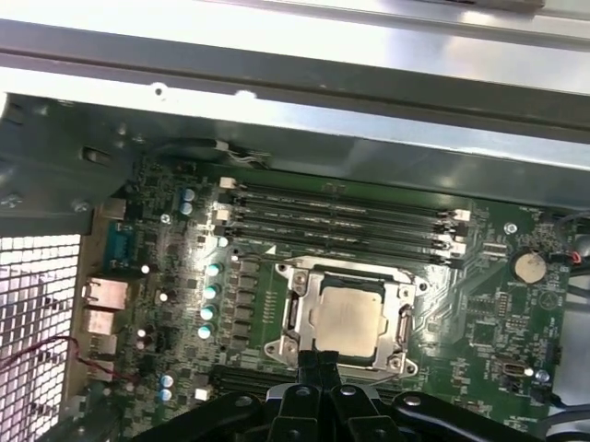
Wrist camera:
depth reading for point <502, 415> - 24 centimeters
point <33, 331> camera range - 18 centimeters
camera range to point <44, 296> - 19 centimeters
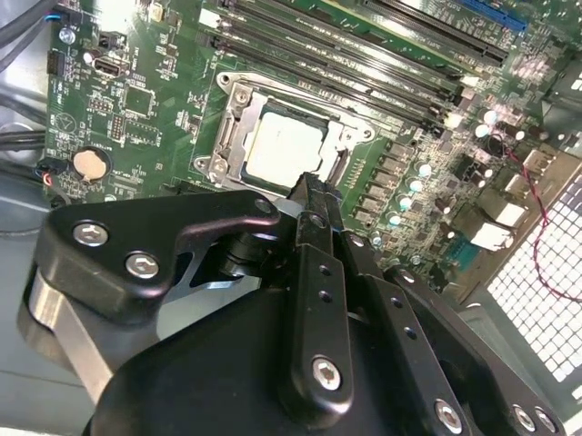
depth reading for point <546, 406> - 8 centimeters
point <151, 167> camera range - 24 centimeters
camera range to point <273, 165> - 23 centimeters
